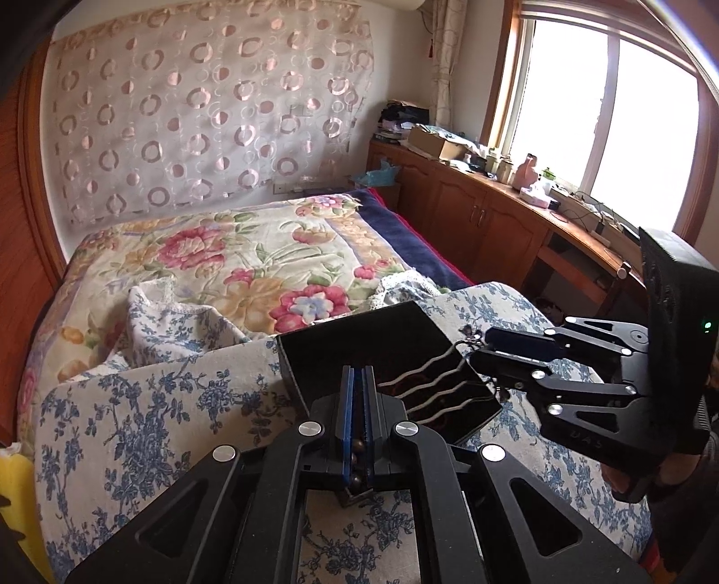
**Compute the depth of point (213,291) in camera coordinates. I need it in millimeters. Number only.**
699

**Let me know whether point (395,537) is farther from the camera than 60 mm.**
Yep

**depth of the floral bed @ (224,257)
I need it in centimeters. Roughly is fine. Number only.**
84

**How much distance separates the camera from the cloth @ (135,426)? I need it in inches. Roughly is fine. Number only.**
6

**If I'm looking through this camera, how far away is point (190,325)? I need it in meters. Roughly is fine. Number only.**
0.58

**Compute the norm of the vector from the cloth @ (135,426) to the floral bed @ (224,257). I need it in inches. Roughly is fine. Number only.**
30

